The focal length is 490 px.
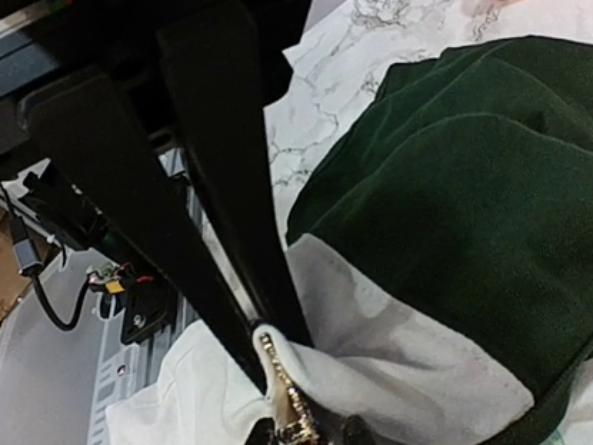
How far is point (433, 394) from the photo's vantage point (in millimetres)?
96

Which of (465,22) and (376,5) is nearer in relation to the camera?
(465,22)

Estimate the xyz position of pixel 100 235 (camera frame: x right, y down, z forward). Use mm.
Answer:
(-175, 13, 414)

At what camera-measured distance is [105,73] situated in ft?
0.28

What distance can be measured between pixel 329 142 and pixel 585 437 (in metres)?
0.26

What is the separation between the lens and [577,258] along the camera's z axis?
11.1 cm

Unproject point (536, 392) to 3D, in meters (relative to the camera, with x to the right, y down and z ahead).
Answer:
(0.053, 0.039, 0.096)

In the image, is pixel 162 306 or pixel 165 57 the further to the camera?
pixel 162 306

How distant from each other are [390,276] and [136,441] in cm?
25.9

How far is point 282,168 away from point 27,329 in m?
0.51

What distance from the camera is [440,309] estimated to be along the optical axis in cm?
11.5

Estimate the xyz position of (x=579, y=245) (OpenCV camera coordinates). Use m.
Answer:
(0.073, 0.007, 0.112)

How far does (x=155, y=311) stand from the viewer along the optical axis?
15.70 inches

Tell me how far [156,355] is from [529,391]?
0.34 metres

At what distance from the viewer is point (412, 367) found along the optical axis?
0.10 metres

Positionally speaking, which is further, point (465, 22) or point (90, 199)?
point (465, 22)

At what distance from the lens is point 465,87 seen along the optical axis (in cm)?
23.3

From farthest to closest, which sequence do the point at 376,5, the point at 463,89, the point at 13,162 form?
the point at 376,5, the point at 463,89, the point at 13,162

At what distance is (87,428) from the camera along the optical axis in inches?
15.07

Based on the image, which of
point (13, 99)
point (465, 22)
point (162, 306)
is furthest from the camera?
point (162, 306)

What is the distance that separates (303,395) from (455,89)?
0.20 meters

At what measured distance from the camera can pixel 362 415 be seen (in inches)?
3.62
